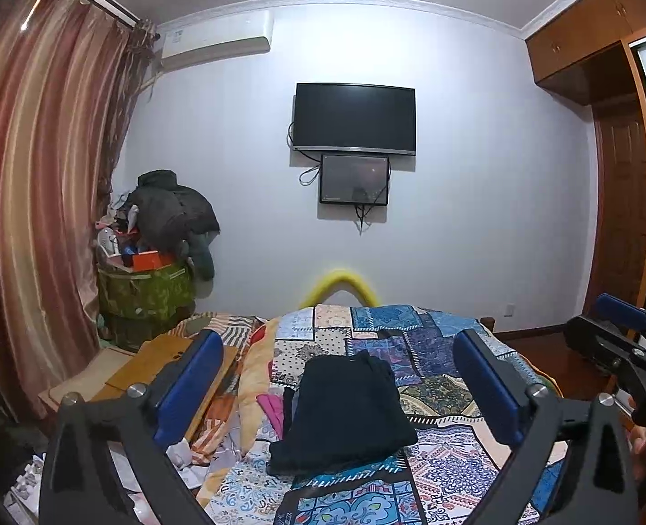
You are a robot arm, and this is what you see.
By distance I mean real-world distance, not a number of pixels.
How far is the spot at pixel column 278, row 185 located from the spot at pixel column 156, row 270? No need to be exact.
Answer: 3 ft
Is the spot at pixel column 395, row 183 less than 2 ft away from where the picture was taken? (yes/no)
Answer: no
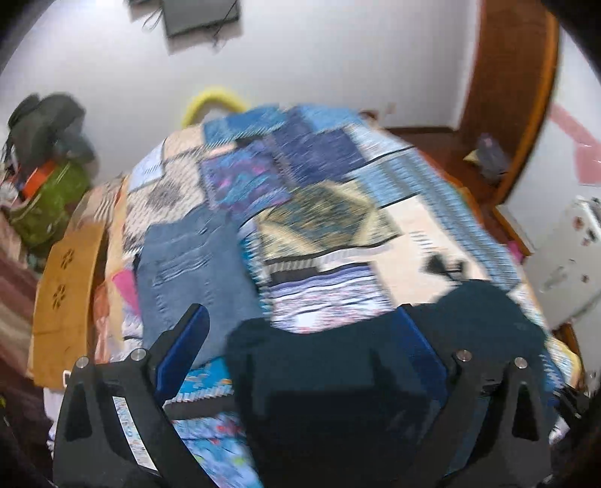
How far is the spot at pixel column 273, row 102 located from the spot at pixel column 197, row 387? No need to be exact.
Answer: 5 ft
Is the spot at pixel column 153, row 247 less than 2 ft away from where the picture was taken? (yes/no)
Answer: yes
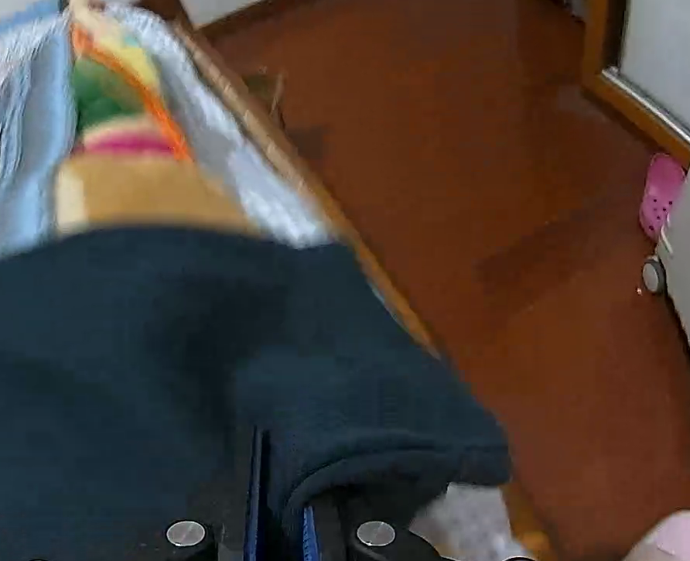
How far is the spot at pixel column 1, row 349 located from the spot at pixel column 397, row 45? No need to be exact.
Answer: 5 ft
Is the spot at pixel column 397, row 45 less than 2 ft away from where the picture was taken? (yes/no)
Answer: no
